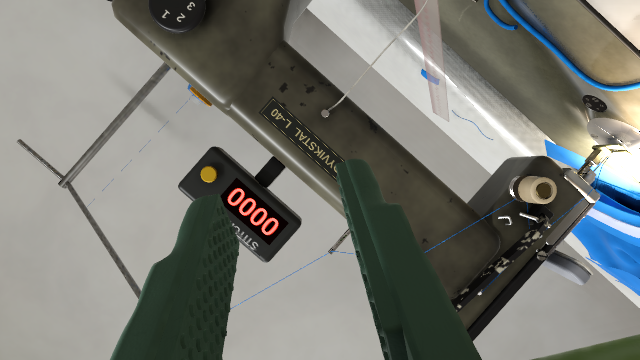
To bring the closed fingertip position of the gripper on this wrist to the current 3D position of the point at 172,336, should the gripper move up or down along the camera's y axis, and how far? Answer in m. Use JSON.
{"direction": "down", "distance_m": 0.028}

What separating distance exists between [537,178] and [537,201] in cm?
1.8

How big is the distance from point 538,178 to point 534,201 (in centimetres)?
1.8

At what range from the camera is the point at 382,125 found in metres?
0.81

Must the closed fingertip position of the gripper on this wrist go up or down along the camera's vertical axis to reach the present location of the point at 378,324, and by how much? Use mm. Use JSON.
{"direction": "down", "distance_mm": 23}

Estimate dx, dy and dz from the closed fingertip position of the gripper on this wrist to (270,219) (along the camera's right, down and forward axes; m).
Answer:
(-0.030, 0.031, 0.195)

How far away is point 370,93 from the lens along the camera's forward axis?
80.3cm

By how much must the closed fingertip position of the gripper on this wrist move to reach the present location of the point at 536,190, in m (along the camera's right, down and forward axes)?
(0.178, 0.005, 0.153)

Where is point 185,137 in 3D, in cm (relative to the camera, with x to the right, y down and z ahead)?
(-27.3, -8.6, 79.7)

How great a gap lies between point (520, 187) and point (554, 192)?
0.078 ft

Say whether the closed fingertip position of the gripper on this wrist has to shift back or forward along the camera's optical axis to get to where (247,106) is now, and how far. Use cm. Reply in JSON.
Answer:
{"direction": "forward", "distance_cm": 17.8}

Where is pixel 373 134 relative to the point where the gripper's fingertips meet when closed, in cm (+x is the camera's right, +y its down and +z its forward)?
(5.8, -4.1, 18.2)

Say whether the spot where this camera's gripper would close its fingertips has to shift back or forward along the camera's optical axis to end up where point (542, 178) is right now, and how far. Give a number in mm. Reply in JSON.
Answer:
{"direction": "forward", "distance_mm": 153}

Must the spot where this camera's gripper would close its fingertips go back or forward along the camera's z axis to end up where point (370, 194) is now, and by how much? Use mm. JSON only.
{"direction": "back", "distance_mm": 38}

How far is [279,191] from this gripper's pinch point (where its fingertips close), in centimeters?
66.3

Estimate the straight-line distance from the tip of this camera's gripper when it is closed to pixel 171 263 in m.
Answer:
0.06

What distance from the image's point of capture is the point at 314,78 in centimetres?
32.6

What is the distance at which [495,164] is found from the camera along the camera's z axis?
651 millimetres

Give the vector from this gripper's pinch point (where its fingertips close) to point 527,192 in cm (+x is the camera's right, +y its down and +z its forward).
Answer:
(17.3, 0.6, 15.8)

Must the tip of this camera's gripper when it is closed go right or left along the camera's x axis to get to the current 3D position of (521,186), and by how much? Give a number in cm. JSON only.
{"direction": "right", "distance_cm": 17.3}
